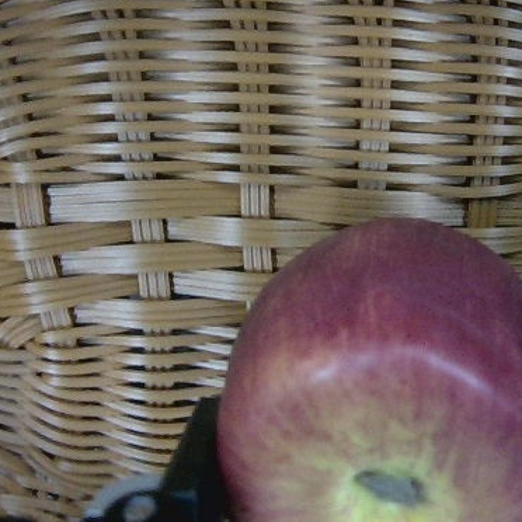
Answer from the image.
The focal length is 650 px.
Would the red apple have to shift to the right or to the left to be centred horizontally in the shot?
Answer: Left.
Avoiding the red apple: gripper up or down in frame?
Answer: Down.
